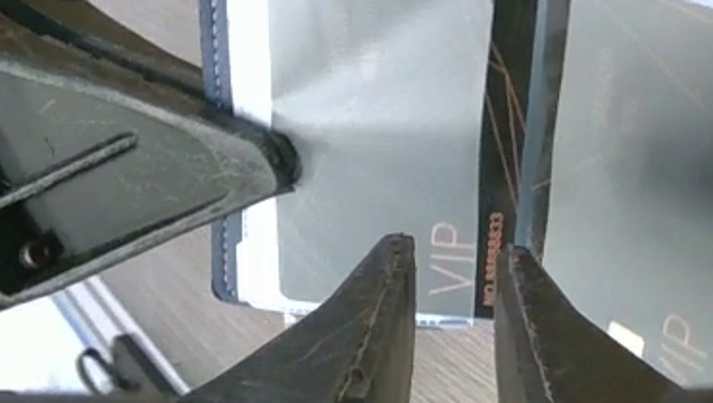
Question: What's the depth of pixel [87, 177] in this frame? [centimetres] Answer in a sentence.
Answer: Pixel [87, 177] sits 20.1 cm from the camera.

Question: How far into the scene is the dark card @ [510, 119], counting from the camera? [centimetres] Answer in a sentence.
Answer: From the lens, the dark card @ [510, 119] is about 16.6 cm away.

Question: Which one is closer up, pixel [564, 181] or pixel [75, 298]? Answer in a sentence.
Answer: In the comparison between pixel [564, 181] and pixel [75, 298], the closer to the camera is pixel [564, 181].

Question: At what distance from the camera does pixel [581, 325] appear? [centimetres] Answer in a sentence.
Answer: The picture puts pixel [581, 325] at a depth of 9.8 cm.

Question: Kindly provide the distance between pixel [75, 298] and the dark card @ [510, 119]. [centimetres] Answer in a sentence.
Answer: The distance of pixel [75, 298] from the dark card @ [510, 119] is about 59.0 cm.

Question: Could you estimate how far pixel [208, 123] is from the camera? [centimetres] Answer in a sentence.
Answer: The camera's distance to pixel [208, 123] comes out to 18.2 cm.

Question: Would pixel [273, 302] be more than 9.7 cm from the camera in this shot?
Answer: Yep

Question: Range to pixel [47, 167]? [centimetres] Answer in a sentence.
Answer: The depth of pixel [47, 167] is 20.5 cm.

